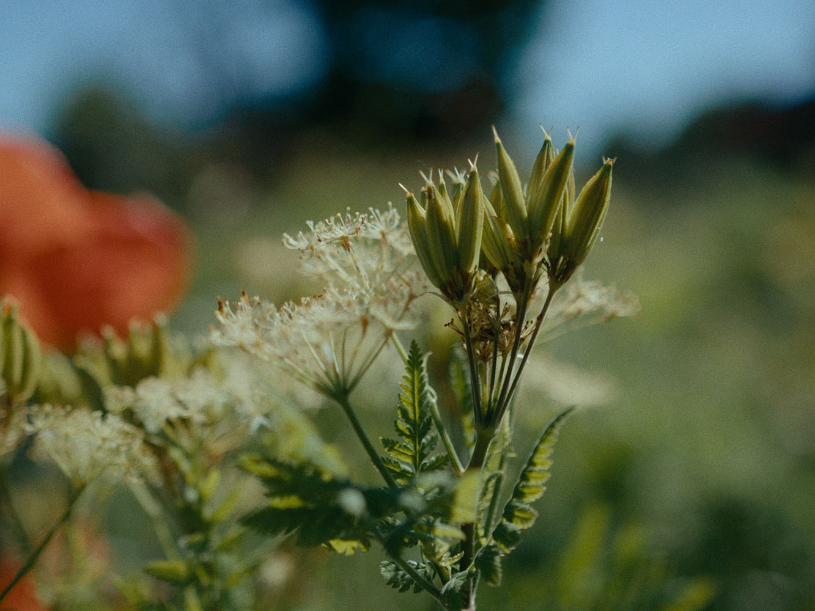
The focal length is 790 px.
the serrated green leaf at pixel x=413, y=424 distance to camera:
153 millimetres.
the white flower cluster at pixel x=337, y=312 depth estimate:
158 millimetres.
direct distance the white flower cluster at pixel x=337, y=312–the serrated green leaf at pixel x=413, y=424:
27 millimetres.
